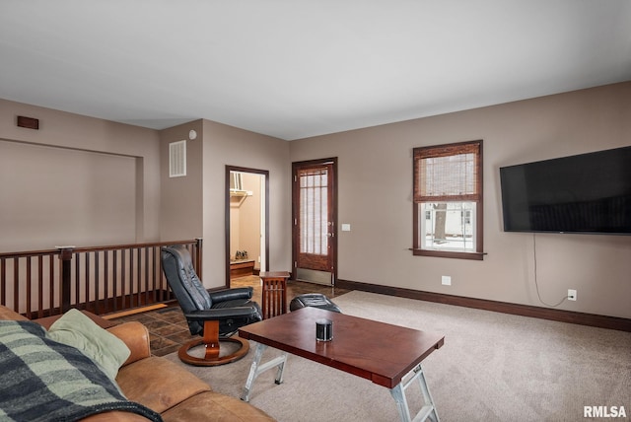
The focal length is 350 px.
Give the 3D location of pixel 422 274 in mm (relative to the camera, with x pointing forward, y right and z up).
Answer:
(5316, 1604, -954)

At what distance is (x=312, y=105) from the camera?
4754 mm

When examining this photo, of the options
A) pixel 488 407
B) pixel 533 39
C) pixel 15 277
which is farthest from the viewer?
pixel 15 277

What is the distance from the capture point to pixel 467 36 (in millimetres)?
2928

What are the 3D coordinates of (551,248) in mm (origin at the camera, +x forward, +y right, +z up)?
(4312, 2872, -462)

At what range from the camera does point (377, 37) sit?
9.68ft

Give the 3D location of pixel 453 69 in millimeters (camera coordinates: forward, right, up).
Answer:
(3582, 1390, 1429)

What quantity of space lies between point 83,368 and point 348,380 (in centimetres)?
209

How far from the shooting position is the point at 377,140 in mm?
5785

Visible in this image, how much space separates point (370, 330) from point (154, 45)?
2.95 metres

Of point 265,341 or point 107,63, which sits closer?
point 265,341

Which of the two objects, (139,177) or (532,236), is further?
(139,177)

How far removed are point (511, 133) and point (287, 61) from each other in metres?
3.06

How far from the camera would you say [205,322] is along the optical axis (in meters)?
2.97

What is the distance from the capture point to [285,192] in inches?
270

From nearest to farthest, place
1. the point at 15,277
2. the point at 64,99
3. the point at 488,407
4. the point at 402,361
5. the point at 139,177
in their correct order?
1. the point at 402,361
2. the point at 488,407
3. the point at 15,277
4. the point at 64,99
5. the point at 139,177

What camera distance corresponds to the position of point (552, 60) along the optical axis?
337cm

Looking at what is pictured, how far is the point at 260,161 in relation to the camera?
6.32 meters

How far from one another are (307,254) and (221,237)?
1.76 m

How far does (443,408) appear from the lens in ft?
7.82

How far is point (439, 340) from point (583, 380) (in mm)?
1442

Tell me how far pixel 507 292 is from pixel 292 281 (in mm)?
3670

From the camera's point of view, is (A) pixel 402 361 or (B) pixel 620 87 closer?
(A) pixel 402 361
